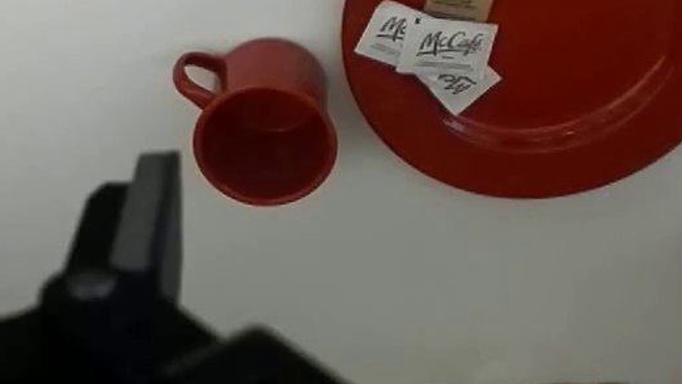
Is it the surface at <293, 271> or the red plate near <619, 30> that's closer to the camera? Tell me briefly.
The red plate near <619, 30> is closest.
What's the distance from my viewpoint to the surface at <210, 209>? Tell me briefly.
73.0 centimeters from the camera.
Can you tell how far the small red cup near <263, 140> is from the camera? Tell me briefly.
I'd say 68.0 centimeters.
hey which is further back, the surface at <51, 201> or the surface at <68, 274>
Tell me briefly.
It's the surface at <51, 201>.
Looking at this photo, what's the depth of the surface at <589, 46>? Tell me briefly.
Somewhere near 65.0 centimeters.
